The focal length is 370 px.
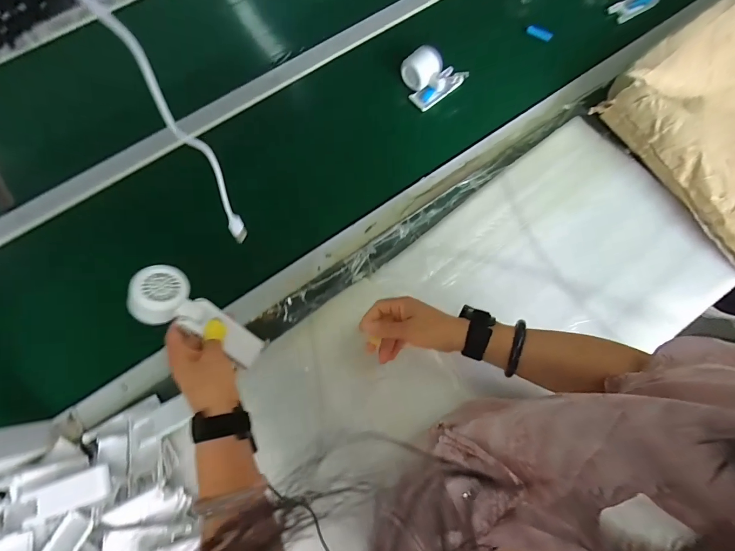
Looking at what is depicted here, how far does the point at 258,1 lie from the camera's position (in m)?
0.785

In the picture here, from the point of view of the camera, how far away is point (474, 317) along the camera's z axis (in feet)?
1.462

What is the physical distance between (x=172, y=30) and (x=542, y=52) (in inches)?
29.64

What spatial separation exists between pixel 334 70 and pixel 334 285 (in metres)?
0.435

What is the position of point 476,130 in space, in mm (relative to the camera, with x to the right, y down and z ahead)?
(248, -329, 824)

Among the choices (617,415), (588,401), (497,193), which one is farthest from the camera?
(497,193)

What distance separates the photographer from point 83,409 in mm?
541

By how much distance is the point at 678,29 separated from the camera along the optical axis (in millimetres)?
633

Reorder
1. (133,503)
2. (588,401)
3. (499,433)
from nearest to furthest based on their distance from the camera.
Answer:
(588,401) → (499,433) → (133,503)

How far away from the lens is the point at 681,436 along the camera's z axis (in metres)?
0.214

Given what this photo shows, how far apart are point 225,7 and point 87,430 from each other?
82.2 cm

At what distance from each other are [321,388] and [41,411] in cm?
43.9

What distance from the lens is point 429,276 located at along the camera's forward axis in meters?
0.574

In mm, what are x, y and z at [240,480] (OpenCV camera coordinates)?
(-131, 213, 387)

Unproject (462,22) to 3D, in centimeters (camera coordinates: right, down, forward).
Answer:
(19.7, -52.1, 74.4)

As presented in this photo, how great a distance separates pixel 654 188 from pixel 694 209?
7.1cm

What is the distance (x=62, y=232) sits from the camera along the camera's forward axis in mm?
619

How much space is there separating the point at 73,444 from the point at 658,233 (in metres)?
0.922

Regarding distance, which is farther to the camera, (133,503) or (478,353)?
(133,503)

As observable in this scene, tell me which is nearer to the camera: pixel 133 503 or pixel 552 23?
pixel 133 503

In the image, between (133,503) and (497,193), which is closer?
(133,503)

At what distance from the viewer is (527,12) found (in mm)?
726

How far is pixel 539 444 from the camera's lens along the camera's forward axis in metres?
0.280
